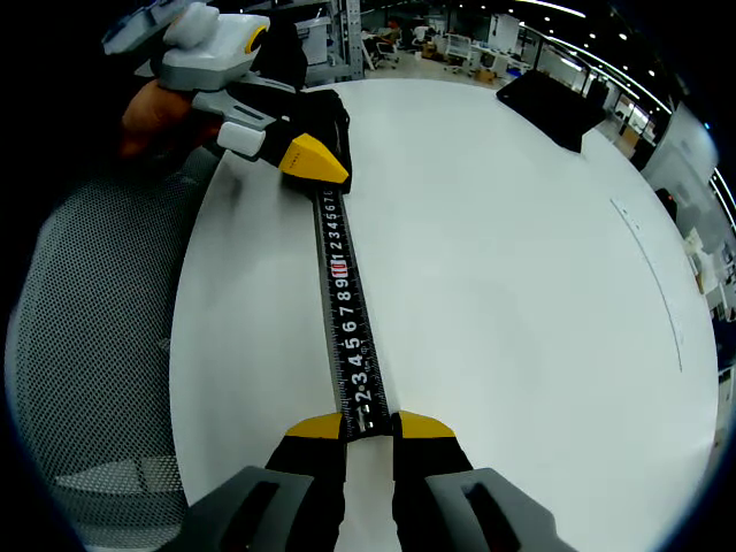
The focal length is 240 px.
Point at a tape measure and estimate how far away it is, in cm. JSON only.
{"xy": [353, 361], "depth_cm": 11.9}
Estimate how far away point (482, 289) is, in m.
0.16
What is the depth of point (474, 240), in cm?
17.9
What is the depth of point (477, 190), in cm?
20.7
